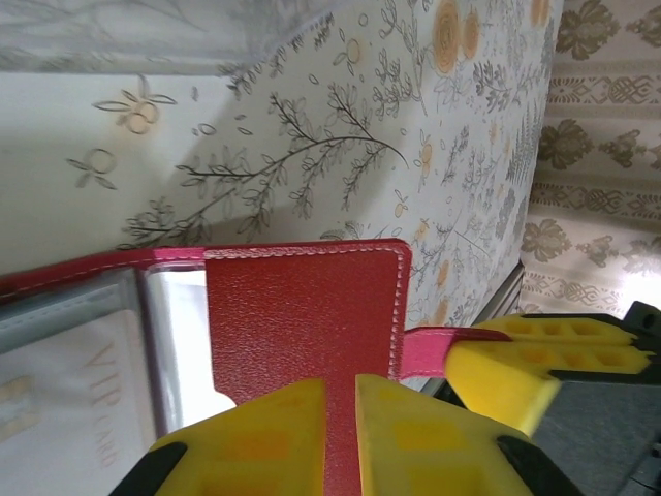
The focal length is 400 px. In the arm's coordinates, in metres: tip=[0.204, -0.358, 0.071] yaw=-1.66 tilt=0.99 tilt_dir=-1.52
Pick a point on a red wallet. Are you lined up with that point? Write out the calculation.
Red wallet: pixel (302, 310)
Going straight down, the gripper lands at: (241, 352)
Gap right in the picture ≈ 0.013 m
Gap up in the picture ≈ 0.010 m
Picture right, in the arm's axes = (cos(yaw), sin(yaw)) = (cos(-1.66), sin(-1.66)) = (-0.089, -0.996)
Picture up, in the arm's axes = (-sin(yaw), cos(yaw)) = (0.996, -0.089)
Move = gap right × picture right + gap up × picture up = 0.013 × (-0.089, -0.996) + 0.010 × (0.996, -0.089) = (0.009, -0.014) m
Goal = tip + move = (0.204, -0.358) + (0.009, -0.014) = (0.213, -0.372) m
Distance to move = √(0.009² + (-0.014)²) = 0.017 m
Lined up (within 0.02 m)? 0.017 < 0.02, so yes
